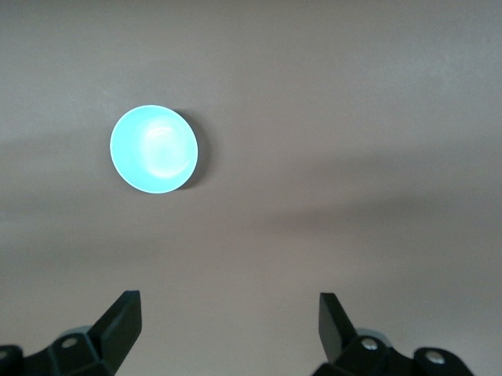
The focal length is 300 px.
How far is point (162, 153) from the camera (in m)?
0.452
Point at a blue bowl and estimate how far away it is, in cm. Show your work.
Position in the image: (154, 150)
Endpoints: (153, 105), (153, 193)
Size in the image = 193 - 105 = 88 px
Physical size ≈ 12.2 cm
Distance = focal length × physical size / size in the image = 300 × 12.2 / 88 = 41.6 cm
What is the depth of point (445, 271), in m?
0.491
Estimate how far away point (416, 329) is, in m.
0.513
